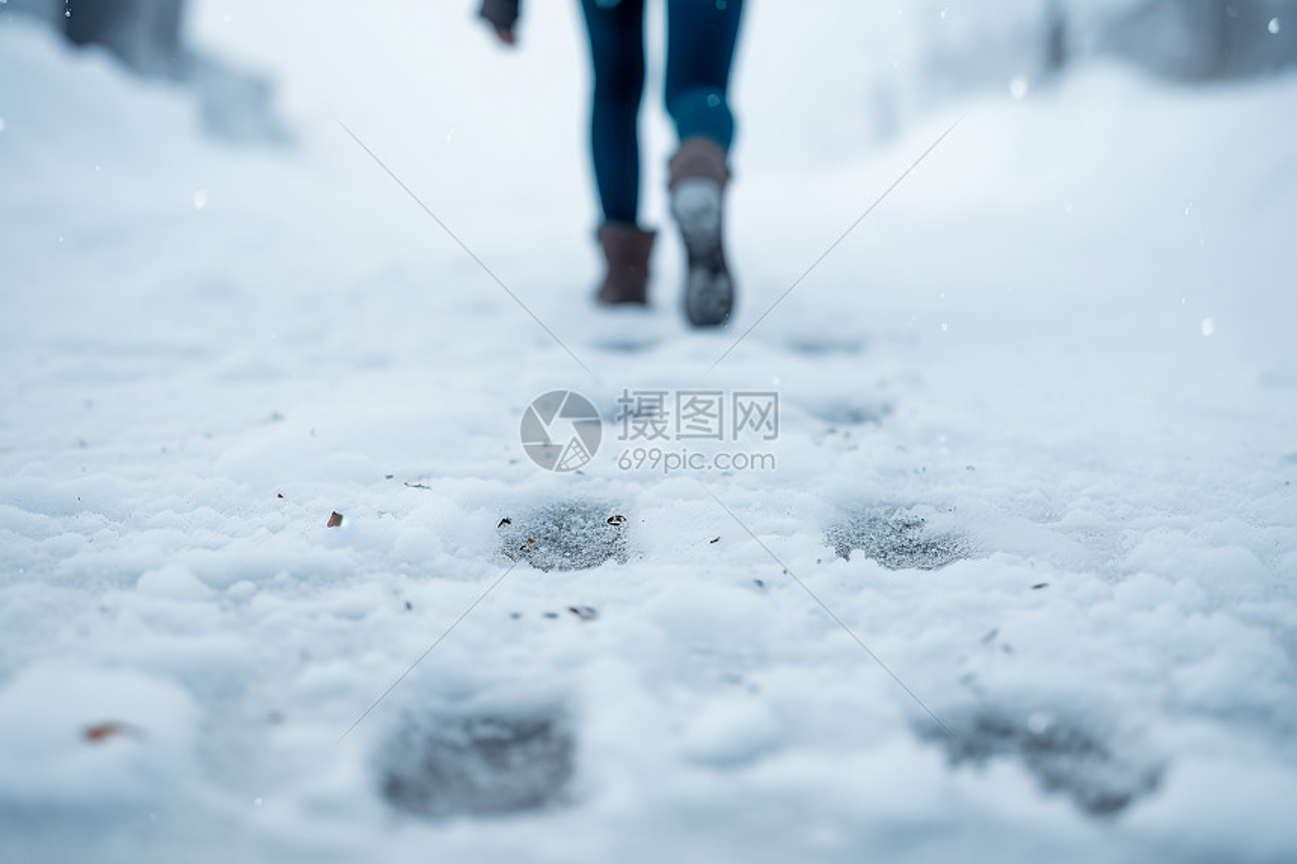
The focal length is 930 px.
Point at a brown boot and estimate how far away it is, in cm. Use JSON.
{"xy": [703, 228], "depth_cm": 131.5}
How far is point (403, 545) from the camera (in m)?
0.798
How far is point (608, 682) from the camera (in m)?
0.652
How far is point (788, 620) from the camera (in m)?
0.714
